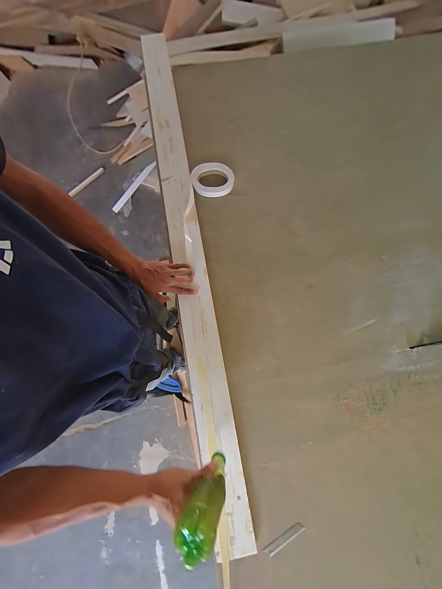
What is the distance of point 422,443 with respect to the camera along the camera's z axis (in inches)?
20.38

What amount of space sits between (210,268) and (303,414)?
1.518 ft

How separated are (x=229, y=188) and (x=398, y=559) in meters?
1.019

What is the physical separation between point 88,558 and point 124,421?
705 mm

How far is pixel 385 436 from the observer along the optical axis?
524 millimetres

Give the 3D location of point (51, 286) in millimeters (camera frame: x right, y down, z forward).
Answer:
(-206, -10, 253)

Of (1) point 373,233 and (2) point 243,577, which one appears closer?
(2) point 243,577

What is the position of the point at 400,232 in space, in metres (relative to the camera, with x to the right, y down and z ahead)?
(0.528, -0.182, 0.612)

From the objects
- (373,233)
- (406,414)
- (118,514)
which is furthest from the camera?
(118,514)

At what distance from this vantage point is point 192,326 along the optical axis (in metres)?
0.570

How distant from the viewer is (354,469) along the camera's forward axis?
1.655 ft

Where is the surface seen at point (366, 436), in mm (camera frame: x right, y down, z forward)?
(366, 357, 523)

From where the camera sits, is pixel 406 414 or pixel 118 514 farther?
pixel 118 514

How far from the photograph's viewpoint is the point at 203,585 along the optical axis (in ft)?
3.415

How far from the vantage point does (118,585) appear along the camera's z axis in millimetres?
1053

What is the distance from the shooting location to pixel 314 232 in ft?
2.058

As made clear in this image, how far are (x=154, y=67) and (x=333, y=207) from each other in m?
0.825

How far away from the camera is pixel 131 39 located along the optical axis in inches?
54.19

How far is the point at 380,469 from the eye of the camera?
1.654 ft

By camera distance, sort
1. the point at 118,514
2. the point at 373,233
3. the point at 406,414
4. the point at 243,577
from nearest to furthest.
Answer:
the point at 243,577, the point at 406,414, the point at 373,233, the point at 118,514

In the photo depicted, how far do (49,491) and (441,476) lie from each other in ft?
2.673

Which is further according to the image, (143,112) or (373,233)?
(143,112)

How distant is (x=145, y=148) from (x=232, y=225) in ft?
4.349
